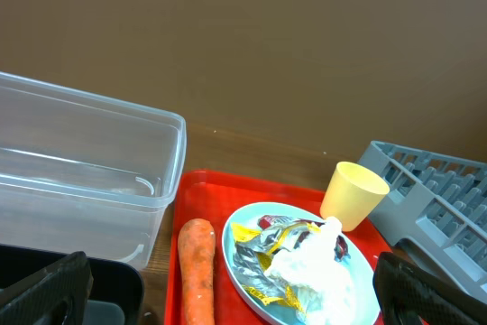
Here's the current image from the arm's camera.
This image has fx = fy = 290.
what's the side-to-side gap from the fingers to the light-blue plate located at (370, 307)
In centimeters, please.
Something like 14.4 centimeters to the right.
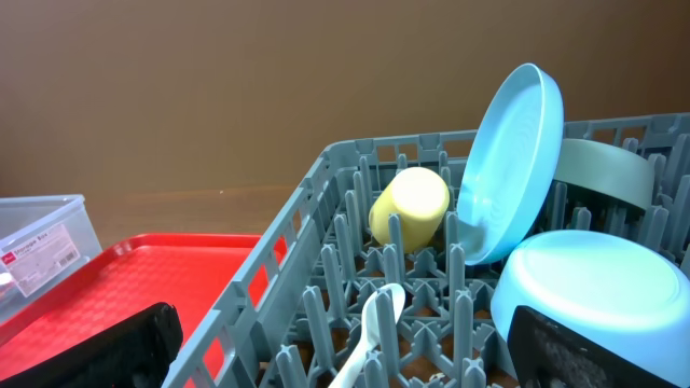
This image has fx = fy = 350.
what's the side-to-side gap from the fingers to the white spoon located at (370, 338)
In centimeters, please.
Something like 2.1 centimeters to the right.
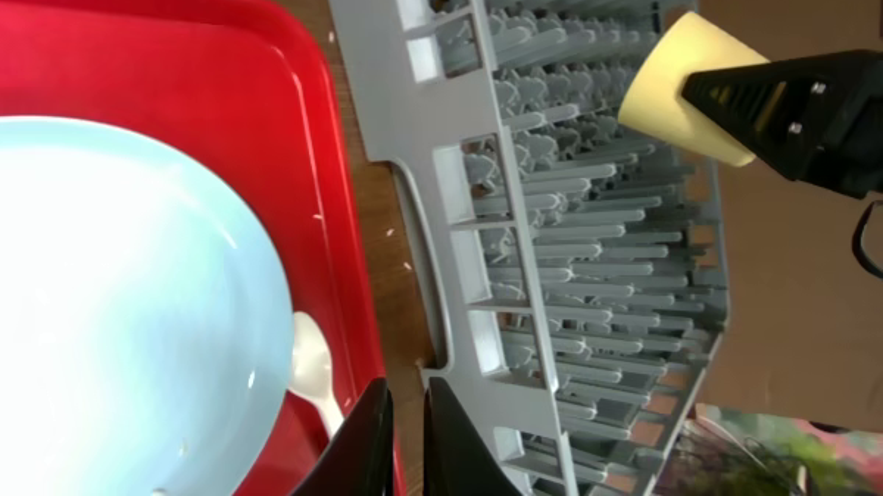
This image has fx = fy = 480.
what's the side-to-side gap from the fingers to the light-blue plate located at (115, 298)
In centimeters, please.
Something like 12.7 centimeters to the left.
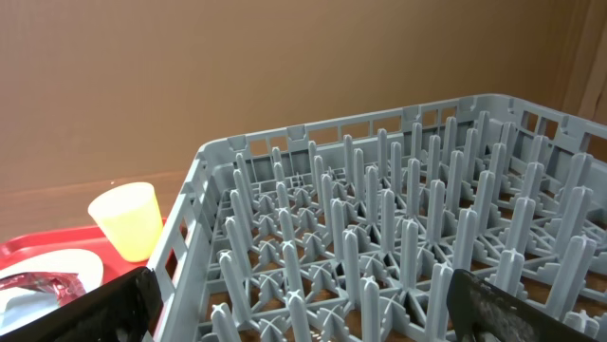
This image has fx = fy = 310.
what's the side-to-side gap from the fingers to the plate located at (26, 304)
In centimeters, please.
Something like 30.3 centimeters to the left.
